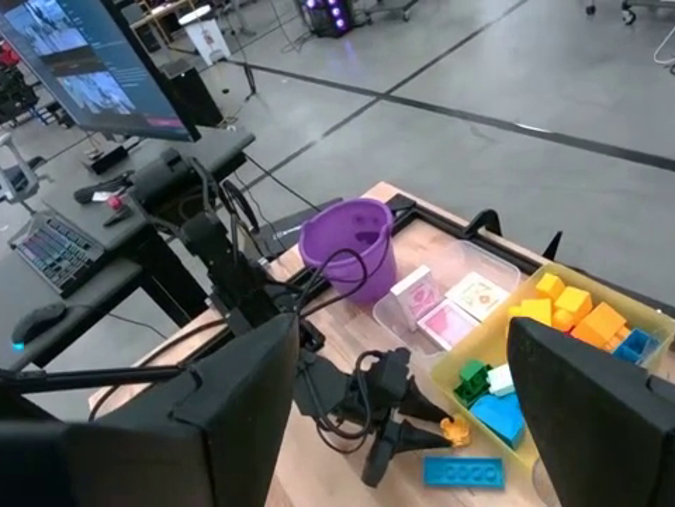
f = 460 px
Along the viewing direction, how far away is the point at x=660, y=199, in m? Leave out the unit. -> 1.877
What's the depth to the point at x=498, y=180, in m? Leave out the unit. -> 2.358
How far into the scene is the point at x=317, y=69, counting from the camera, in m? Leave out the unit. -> 4.674
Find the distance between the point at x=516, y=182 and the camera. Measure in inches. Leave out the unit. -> 90.4
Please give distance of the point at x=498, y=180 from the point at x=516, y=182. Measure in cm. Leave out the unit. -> 9.7
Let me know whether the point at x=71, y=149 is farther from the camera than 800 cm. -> no
